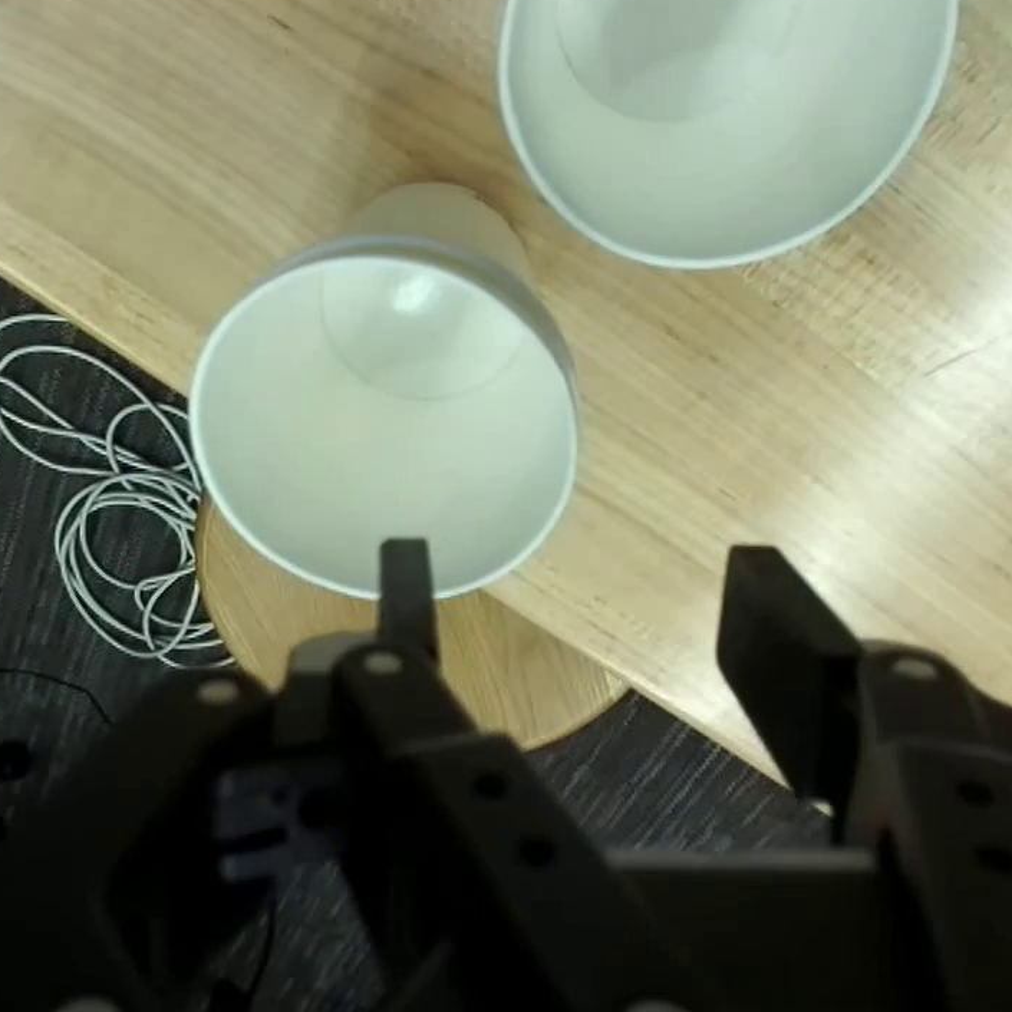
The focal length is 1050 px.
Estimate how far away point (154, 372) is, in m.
0.330
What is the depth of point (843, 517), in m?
0.317
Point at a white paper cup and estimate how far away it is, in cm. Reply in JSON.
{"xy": [307, 406], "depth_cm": 24.0}
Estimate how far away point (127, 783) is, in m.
0.100
